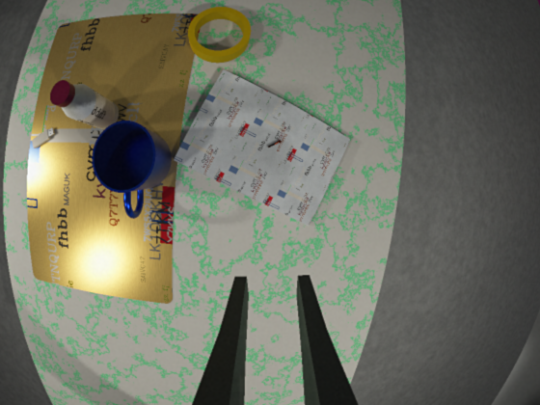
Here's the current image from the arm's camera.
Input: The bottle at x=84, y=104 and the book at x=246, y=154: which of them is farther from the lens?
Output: the book
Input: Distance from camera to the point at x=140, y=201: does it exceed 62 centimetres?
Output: no
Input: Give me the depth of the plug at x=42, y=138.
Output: around 30.8 centimetres
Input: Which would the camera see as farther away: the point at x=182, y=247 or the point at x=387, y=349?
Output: the point at x=387, y=349
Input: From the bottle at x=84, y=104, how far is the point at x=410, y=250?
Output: around 157.5 centimetres
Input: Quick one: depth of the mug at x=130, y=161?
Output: around 34.6 centimetres
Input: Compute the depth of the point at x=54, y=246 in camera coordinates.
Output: around 33.5 centimetres
